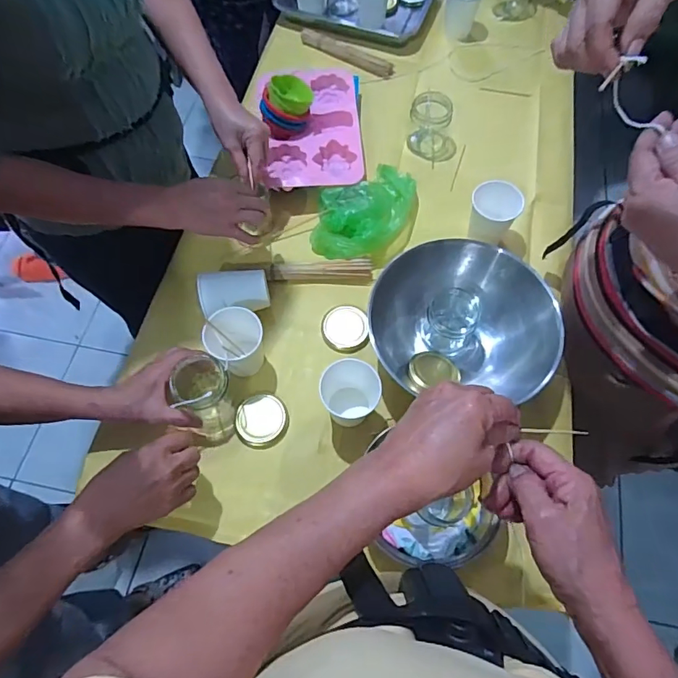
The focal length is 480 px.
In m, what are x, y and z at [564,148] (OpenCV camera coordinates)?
(0.392, -0.330, 0.810)

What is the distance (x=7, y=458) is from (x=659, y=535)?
5.615 ft

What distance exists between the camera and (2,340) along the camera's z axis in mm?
1417

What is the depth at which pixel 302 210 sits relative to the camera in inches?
31.17

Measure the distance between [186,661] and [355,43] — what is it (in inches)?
38.78

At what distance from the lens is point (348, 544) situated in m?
0.32

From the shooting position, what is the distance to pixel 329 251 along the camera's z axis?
0.73 metres

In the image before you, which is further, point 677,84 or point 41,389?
point 677,84

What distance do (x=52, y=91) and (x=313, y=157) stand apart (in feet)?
1.15

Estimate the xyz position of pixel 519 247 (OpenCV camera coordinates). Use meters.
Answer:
(0.283, -0.143, 0.735)

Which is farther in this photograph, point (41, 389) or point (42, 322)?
point (42, 322)

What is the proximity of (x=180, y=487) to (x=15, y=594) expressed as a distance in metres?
0.15

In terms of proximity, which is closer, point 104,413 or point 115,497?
point 115,497

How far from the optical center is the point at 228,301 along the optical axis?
0.65 meters

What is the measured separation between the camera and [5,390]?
543 mm

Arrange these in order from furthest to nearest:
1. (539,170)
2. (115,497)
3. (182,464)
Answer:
(539,170) > (182,464) > (115,497)

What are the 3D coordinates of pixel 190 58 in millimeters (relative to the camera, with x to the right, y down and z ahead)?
(-198, -374, 634)

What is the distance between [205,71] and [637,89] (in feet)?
4.96

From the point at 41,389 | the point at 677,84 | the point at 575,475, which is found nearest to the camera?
the point at 575,475

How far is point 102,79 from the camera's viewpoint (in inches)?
21.90

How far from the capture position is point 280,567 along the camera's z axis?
30.9 cm

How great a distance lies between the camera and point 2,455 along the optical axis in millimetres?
1303

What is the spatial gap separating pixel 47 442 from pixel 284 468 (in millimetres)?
1062
